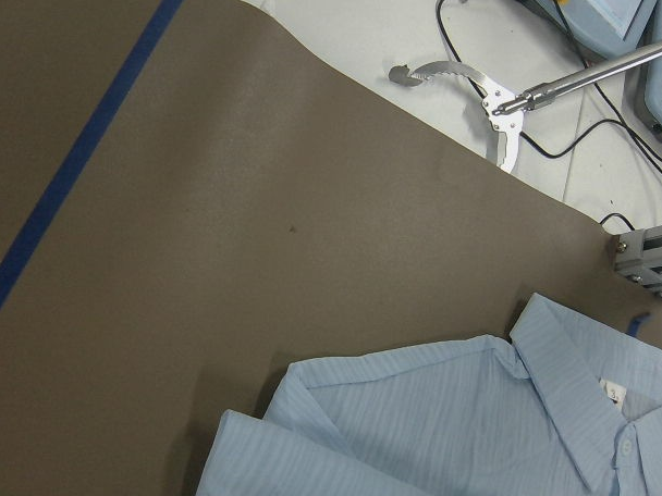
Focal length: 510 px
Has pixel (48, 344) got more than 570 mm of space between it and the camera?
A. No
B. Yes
A

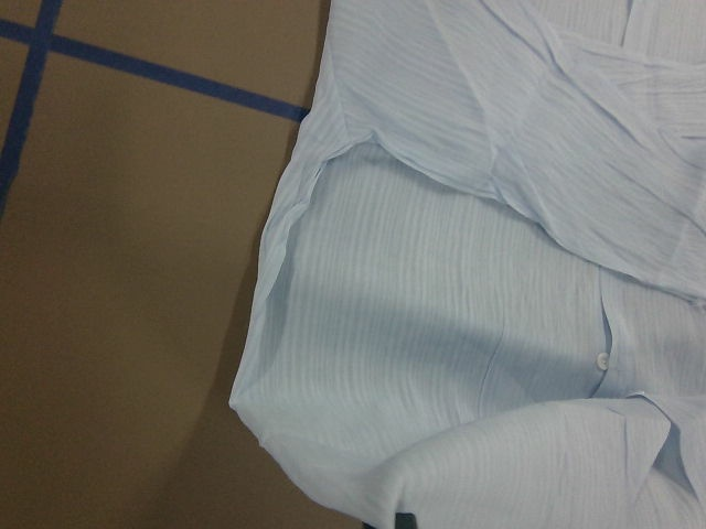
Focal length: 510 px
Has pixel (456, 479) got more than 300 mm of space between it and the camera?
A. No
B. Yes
A

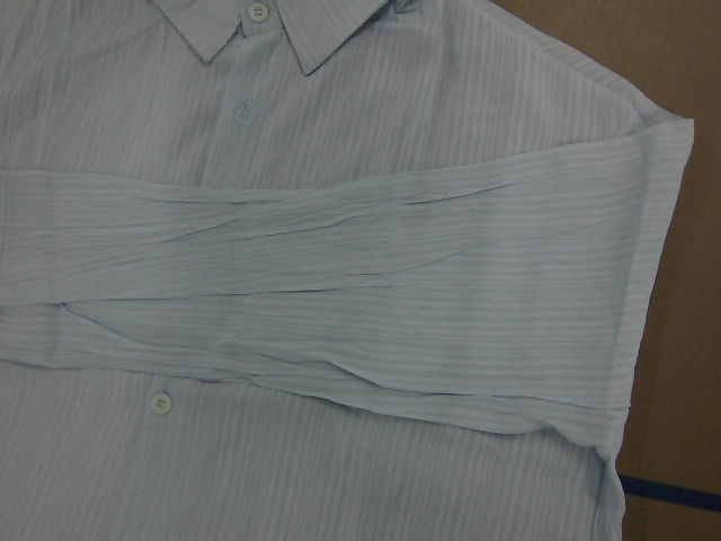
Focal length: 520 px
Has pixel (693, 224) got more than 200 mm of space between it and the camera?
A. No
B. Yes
B

